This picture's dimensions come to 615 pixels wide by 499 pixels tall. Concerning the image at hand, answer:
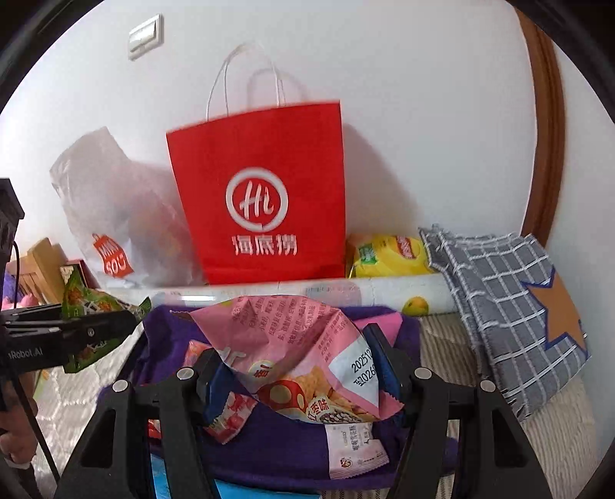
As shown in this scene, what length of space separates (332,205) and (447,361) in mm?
243

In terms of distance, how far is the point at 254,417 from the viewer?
7.96 inches

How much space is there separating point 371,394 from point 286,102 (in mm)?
383

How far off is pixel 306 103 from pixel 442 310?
1.035 feet

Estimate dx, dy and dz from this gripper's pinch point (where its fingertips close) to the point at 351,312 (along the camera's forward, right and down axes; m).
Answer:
(0.152, 0.058, 0.020)

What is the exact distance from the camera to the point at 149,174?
1.192 feet

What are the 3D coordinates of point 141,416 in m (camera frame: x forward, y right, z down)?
(0.058, -0.059, 0.055)

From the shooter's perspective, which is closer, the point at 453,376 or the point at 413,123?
the point at 453,376

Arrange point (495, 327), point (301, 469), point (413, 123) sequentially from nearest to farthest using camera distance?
point (301, 469), point (495, 327), point (413, 123)

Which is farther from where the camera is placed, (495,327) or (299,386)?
(495,327)

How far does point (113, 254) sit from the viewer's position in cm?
30.8

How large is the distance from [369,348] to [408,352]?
6.77 inches

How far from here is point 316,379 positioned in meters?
0.082

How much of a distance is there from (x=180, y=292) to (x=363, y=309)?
260 millimetres

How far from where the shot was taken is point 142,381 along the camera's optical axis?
0.730 feet

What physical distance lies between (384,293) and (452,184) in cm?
25.8

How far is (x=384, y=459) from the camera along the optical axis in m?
0.148

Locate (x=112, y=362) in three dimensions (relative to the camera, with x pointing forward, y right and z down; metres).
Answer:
(0.255, -0.296, 0.148)

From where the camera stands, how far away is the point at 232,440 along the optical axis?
0.180m

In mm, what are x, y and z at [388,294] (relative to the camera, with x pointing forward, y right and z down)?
(292, 110, 36)

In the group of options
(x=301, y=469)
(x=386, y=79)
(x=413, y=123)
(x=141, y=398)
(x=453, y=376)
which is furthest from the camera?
(x=413, y=123)

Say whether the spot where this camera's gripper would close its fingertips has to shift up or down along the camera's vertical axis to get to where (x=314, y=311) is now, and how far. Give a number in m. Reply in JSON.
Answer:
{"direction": "up", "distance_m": 0.019}

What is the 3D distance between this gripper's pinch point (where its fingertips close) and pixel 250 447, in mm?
153

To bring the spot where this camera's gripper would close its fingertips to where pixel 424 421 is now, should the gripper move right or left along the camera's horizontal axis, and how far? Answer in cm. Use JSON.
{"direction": "right", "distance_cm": 3.4}

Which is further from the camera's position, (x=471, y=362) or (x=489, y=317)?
(x=471, y=362)

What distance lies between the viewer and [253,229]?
31.1 cm

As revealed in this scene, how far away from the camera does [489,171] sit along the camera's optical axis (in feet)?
1.061
